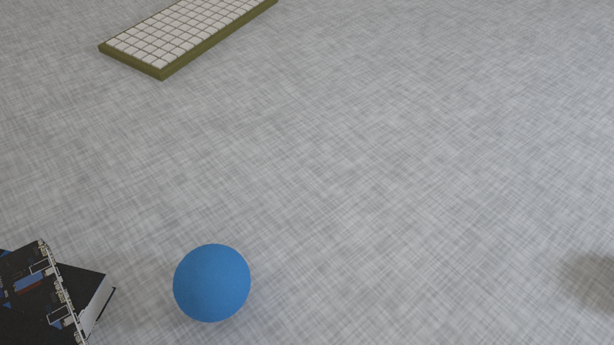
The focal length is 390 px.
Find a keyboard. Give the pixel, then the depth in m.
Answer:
[180,34], 0.625 m

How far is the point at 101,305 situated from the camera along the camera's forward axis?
1.156 feet

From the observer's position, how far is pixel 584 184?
48.6cm

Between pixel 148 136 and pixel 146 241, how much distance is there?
155mm

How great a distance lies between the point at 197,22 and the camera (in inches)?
25.51

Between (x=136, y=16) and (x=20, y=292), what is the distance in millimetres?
525

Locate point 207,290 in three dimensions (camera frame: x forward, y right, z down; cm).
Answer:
(31.1, -7.9, 9.4)

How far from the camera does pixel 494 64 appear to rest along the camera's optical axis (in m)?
0.646

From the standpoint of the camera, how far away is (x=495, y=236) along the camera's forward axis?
16.93 inches

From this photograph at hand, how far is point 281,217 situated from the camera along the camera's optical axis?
1.414 feet

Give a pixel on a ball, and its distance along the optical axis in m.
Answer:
(212, 283), 0.312 m

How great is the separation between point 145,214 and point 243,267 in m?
0.153

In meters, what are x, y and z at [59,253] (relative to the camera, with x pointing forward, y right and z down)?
(0.389, -0.246, 0.081)

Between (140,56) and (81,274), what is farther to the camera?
(140,56)

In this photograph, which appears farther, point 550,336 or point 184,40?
point 184,40

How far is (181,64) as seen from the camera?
589 millimetres

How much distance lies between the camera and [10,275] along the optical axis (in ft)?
1.059

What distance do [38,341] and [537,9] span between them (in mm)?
929

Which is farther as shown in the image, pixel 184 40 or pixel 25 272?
pixel 184 40
